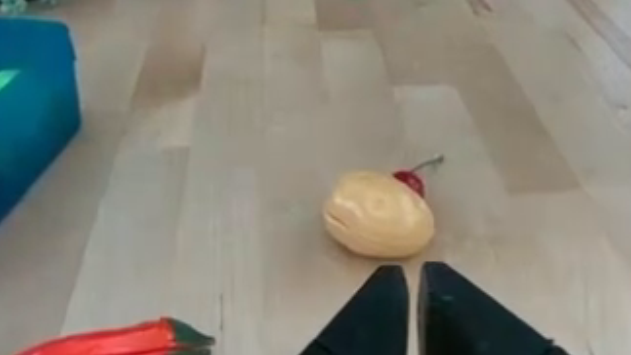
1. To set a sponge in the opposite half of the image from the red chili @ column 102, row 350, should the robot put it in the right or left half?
Right.
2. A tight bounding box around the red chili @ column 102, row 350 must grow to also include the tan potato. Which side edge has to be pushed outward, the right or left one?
Right.
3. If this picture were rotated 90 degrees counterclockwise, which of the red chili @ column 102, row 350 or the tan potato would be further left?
The tan potato.
